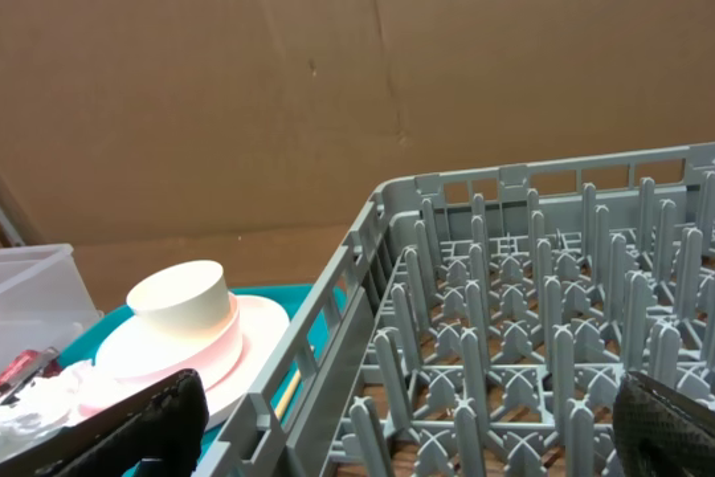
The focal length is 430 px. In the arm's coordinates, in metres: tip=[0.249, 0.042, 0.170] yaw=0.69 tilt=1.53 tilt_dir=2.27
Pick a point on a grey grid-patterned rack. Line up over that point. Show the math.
Grey grid-patterned rack: at (524, 292)
Where the gripper would land: below the picture
Offset right in the picture ≈ 0.083 m
Offset up in the picture ≈ 0.279 m
Picture right, in the arm's axes = (cos(yaw), sin(yaw)) = (cos(0.69), sin(0.69)) = (0.771, 0.637)
Picture up, in the arm's axes = (-sin(yaw), cos(yaw)) = (-0.637, 0.771)
Move = offset right × picture right + offset up × picture up = 0.083 × (0.771, 0.637) + 0.279 × (-0.637, 0.771) = (-0.114, 0.268) m
Goal = tip + move = (0.249, 0.042) + (-0.114, 0.268) = (0.135, 0.310) m
Length of the move = √((-0.114)² + 0.268²) = 0.291 m
Lined up to begin with (within 0.02 m)? 0.291 ≥ 0.02, so no
